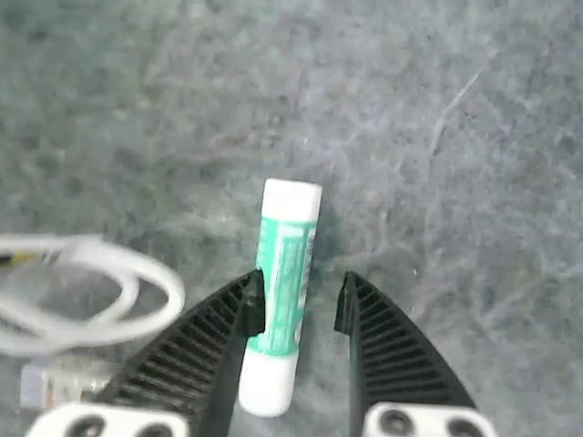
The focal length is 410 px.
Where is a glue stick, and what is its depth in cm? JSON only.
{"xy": [284, 304], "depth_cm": 13.9}
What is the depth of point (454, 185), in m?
0.151
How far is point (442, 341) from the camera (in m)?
0.155
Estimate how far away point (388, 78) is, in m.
0.151
